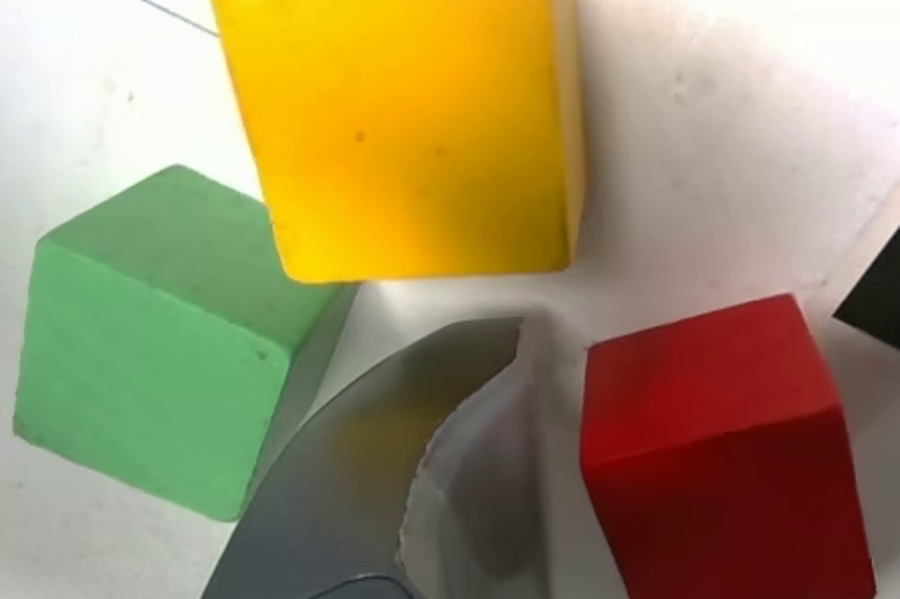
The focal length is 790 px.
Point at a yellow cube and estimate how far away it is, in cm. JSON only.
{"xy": [400, 105], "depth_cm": 9.5}
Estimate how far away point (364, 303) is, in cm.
15.4
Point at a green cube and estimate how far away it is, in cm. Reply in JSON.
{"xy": [150, 343], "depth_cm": 11.8}
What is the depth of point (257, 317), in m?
0.118
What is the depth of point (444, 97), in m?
0.094
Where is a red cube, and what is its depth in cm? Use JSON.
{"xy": [725, 464], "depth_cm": 11.7}
